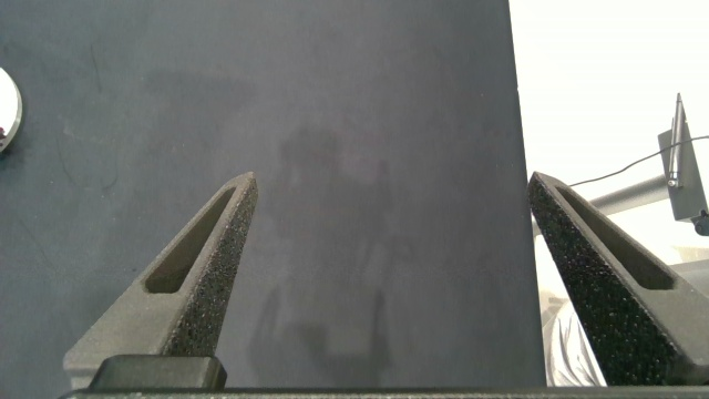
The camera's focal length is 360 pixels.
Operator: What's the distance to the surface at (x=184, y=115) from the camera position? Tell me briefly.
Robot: Estimated at 0.363 metres.
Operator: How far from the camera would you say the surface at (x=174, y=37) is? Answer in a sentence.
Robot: Its depth is about 0.382 metres.
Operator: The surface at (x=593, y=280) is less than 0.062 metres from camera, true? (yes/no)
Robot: no
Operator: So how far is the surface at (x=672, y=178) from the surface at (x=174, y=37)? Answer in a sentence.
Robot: I'd say 0.804 metres.
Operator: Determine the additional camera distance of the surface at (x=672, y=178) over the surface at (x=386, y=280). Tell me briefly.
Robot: About 0.266 metres further away.
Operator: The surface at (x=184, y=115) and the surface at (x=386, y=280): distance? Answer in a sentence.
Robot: It's about 0.264 metres.
